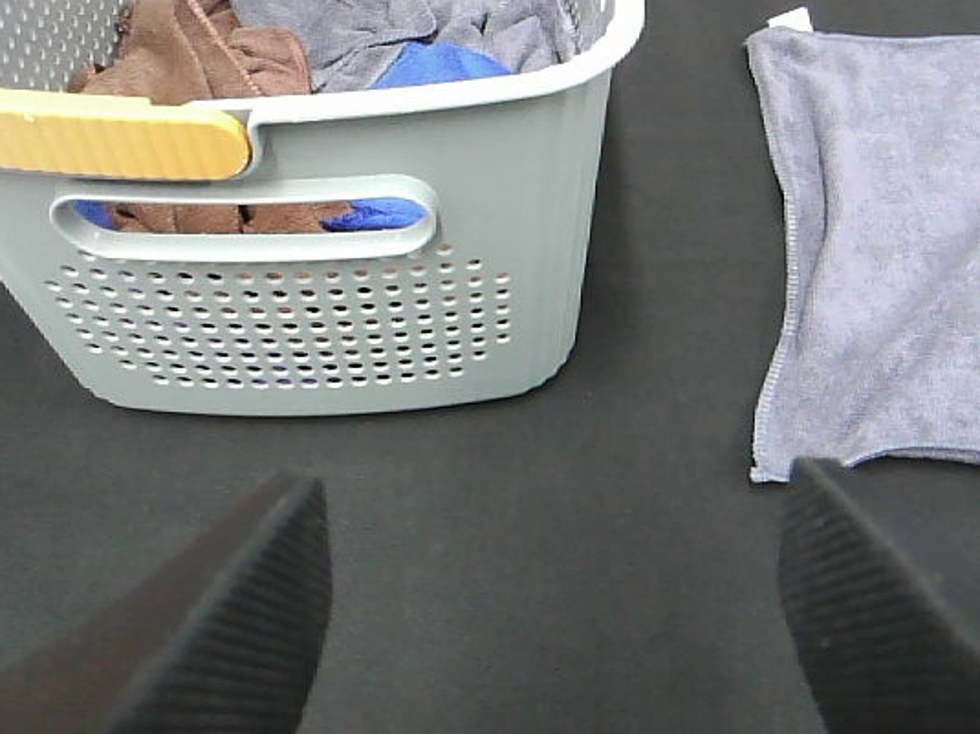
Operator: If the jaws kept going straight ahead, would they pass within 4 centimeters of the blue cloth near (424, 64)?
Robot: no
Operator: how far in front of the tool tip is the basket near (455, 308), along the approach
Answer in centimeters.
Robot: roughly 22.3 centimeters
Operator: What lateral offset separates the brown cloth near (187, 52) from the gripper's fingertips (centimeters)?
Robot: 17.7 centimeters to the left
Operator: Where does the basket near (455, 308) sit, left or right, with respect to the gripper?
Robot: left
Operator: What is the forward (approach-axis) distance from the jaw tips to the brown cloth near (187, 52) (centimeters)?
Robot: roughly 37.4 centimeters
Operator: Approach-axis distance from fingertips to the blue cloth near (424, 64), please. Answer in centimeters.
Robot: roughly 38.6 centimeters
